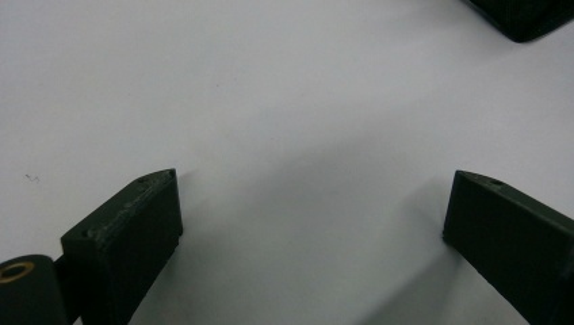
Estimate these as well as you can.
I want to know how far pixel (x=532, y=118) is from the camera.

12.1 centimetres

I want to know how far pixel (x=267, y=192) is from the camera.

10.8 centimetres

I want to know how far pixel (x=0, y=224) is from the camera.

10.5 centimetres

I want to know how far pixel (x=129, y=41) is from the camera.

14.5 centimetres

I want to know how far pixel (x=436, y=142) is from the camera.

11.7 centimetres

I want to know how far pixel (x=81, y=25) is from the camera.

15.1 centimetres

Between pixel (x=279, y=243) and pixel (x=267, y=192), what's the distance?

1.9 centimetres

